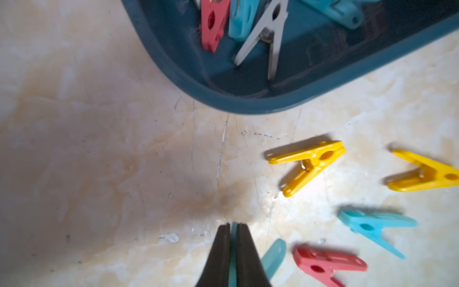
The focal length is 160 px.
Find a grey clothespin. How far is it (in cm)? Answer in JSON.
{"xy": [268, 30], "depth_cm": 11.4}
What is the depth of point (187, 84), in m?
0.062
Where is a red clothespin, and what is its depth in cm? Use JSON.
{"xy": [209, 11], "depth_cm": 11.1}
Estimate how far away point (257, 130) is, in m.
0.131
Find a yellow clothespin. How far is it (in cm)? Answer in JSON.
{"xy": [318, 157], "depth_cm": 12.0}
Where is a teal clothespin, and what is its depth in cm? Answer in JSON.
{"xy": [367, 223], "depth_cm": 12.4}
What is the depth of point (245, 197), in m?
0.133
